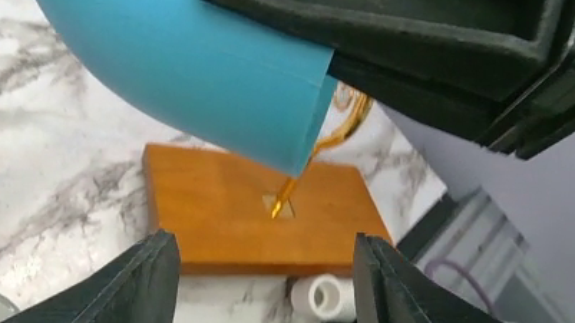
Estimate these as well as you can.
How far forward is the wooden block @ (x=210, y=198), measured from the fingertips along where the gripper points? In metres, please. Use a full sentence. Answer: Counting only the direction the gripper points, the wooden block @ (x=210, y=198) is ahead of the jaw tips by 0.197 metres.
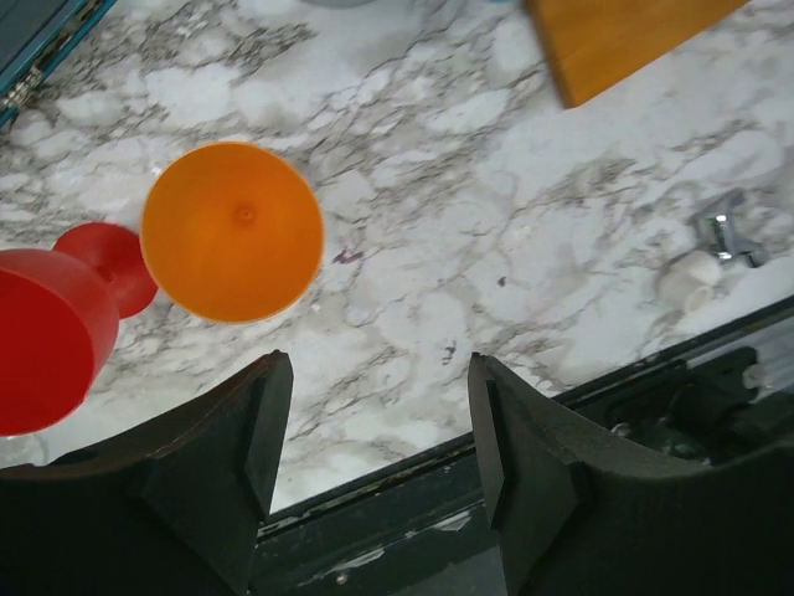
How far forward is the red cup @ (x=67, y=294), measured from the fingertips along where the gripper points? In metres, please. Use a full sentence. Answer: Counting only the direction the gripper points, the red cup @ (x=67, y=294) is ahead of the jaw tips by 0.061 metres.
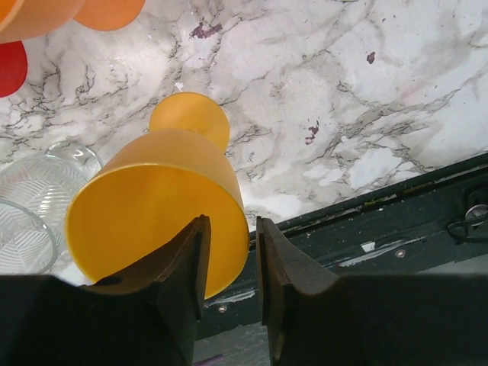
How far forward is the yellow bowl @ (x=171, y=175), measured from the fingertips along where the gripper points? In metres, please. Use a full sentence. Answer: Counting only the direction the gripper points, the yellow bowl @ (x=171, y=175) is ahead of the jaw tips by 0.053 metres.
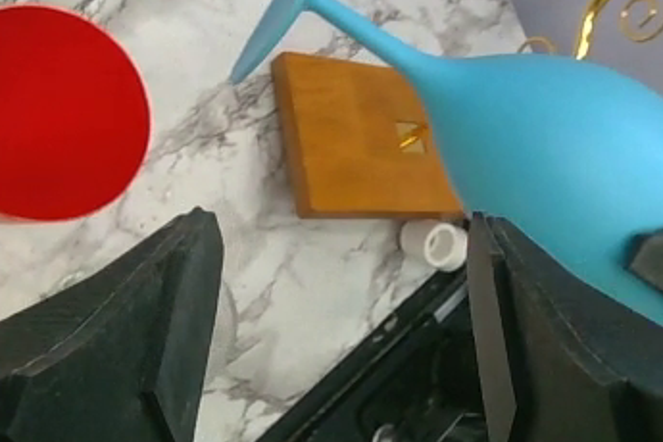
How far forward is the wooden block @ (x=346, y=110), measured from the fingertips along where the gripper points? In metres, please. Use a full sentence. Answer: Counting only the direction the gripper points, the wooden block @ (x=346, y=110) is ahead of the jaw tips by 0.292 metres.
